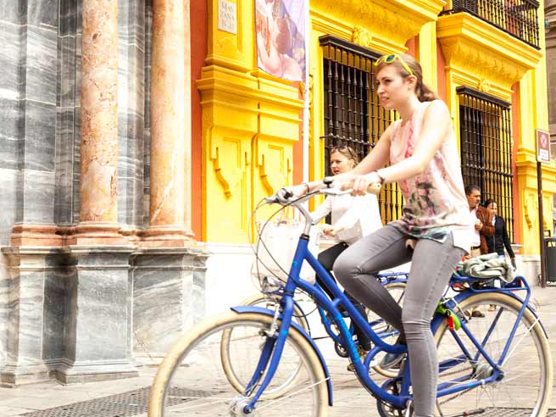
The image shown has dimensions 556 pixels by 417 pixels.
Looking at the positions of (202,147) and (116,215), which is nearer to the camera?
(116,215)

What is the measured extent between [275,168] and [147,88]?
7.60 ft

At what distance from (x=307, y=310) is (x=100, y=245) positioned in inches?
147

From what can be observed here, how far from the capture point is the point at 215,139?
946cm

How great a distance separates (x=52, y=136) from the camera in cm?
759

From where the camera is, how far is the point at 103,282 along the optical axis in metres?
7.24

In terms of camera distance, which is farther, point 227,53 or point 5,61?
point 227,53

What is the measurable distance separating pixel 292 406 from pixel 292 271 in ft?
1.73

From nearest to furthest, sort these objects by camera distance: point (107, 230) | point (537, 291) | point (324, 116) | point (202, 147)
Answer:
point (107, 230)
point (202, 147)
point (324, 116)
point (537, 291)

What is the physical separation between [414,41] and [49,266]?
842 centimetres

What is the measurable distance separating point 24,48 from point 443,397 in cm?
504

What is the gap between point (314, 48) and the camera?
11.5m

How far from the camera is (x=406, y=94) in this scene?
3934 mm

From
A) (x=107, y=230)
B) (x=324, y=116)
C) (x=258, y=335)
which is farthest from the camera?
(x=324, y=116)

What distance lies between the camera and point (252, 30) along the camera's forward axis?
992 centimetres

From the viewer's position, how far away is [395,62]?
12.9 feet

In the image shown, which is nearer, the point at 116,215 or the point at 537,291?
the point at 116,215

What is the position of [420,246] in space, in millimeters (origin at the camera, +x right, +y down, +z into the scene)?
(618, 164, 3804)

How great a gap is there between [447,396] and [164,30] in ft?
17.2

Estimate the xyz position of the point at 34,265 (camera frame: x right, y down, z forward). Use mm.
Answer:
(-1918, 451, 7166)

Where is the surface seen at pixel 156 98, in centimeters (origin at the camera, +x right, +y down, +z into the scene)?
(-110, -100, 817)

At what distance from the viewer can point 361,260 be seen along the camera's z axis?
3783 mm

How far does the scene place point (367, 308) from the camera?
154 inches
